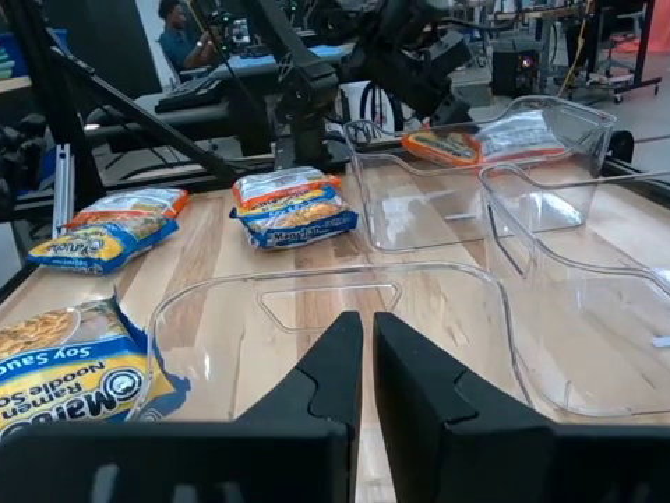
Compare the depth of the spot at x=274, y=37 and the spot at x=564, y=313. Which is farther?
spot at x=274, y=37

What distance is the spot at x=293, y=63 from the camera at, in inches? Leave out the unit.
25.0

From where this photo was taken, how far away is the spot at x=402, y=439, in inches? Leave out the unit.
3.0

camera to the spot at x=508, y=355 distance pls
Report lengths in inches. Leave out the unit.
13.0

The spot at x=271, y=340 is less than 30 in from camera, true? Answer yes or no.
yes

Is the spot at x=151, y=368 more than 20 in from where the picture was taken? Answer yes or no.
no

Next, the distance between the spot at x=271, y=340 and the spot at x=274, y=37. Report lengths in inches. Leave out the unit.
18.4

